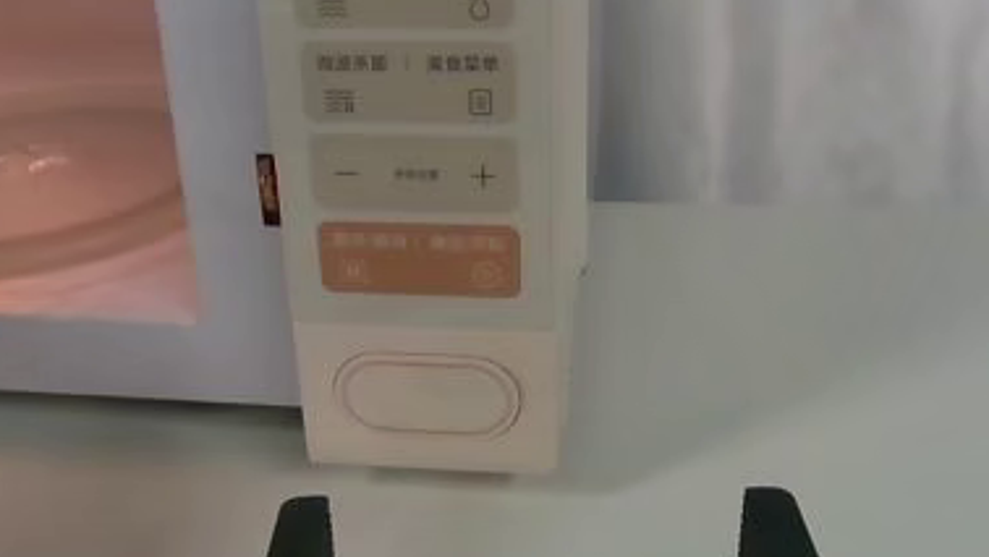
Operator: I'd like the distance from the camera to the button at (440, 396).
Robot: Approximately 31.4 cm
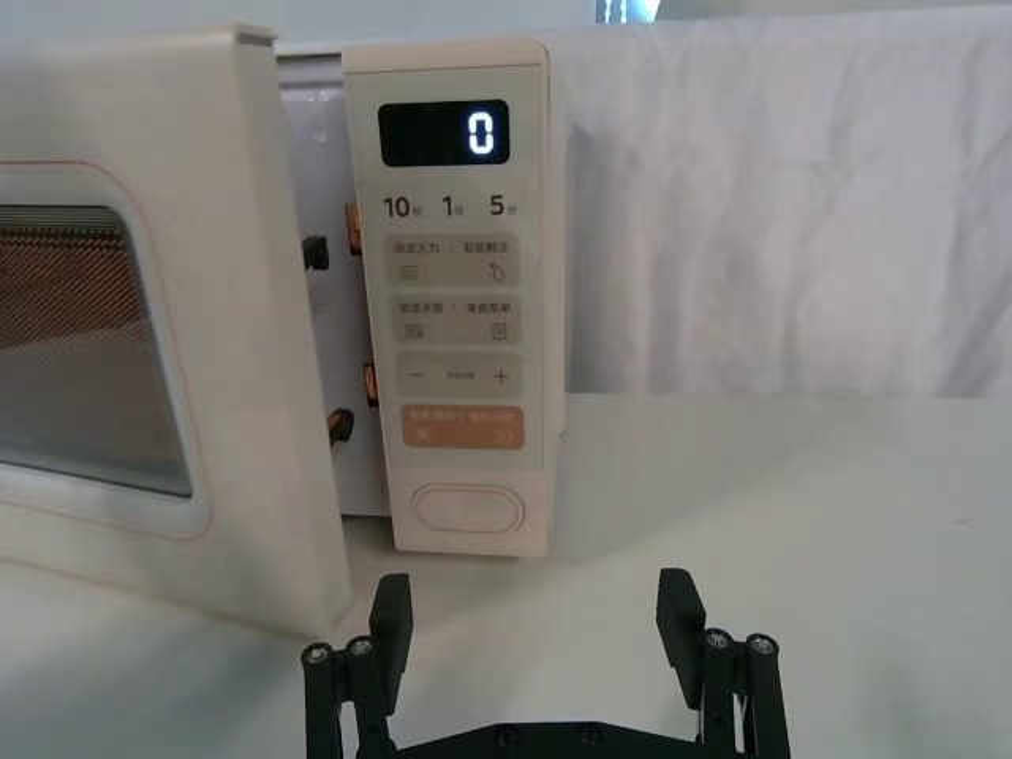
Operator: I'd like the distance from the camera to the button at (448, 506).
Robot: Approximately 31.5 cm
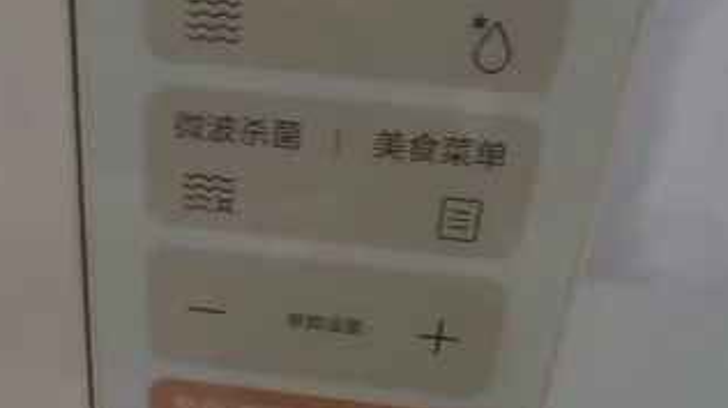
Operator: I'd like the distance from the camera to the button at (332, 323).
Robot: Approximately 15.0 cm
